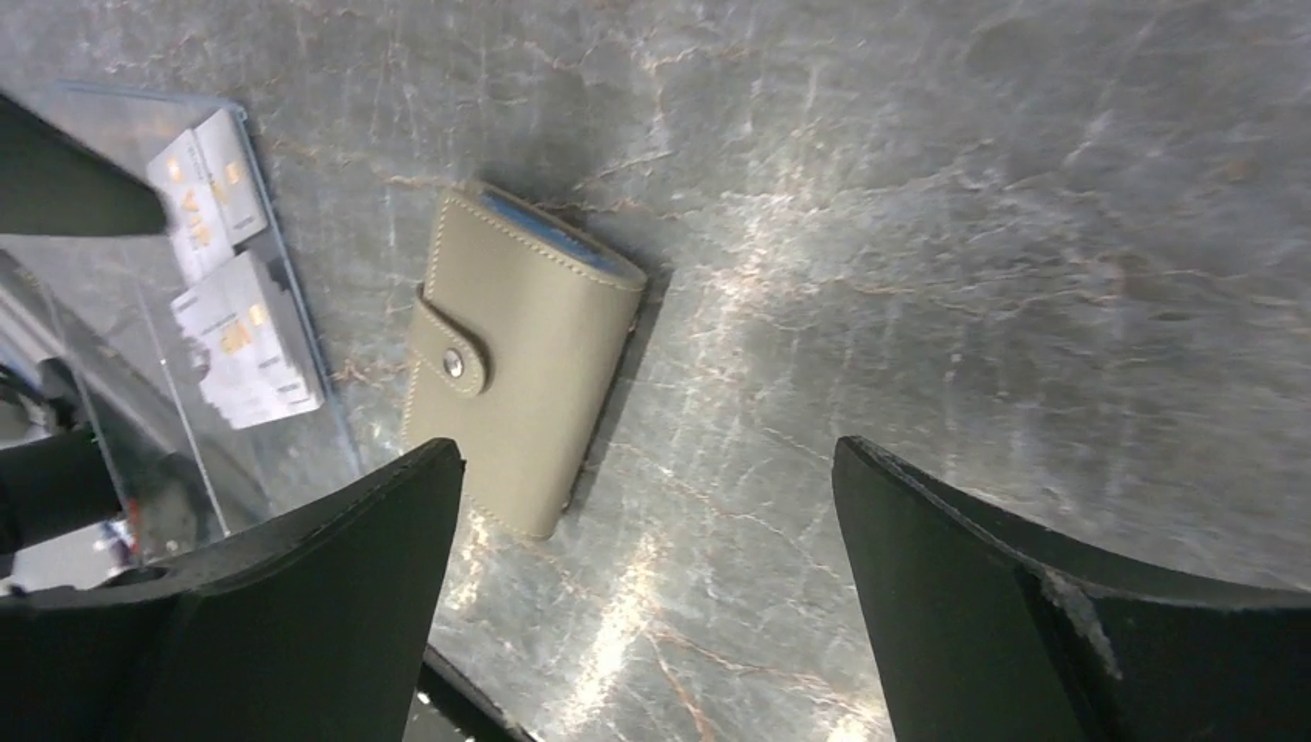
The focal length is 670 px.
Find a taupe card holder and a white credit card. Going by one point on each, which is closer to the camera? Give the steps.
Taupe card holder: pixel (531, 292), depth ≈ 20.4 cm
White credit card: pixel (229, 173), depth ≈ 29.8 cm
Compare the depths: 20.4 < 29.8
Closer to the camera: taupe card holder
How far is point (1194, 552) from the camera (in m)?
0.149
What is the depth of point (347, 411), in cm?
30.6
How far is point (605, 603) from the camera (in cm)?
24.9
